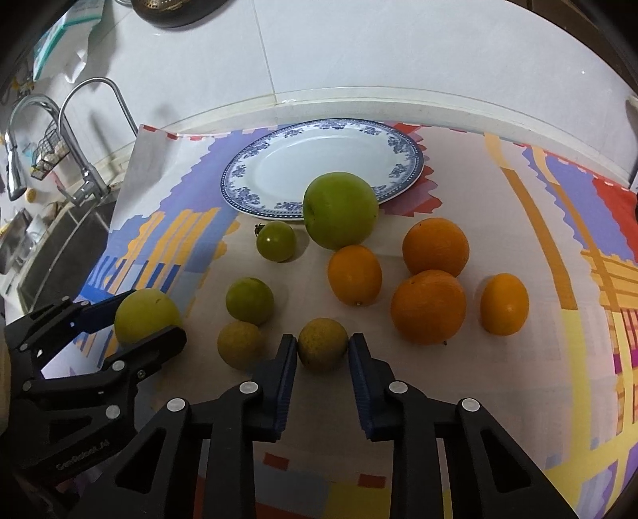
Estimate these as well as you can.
(1) I'm about to grab the large green apple. How wide is it?
Solution: approximately 0.047 m
(2) The small dull-yellow round fruit @ (322, 343) from the large green apple @ (340, 210), distance?
Solution: approximately 0.072 m
(3) Which has the lower depth value, the oranges or the large green apple?
Solution: the oranges
(4) How far away from the viewer does the small dull-yellow round fruit sit?
Solution: approximately 0.115 m
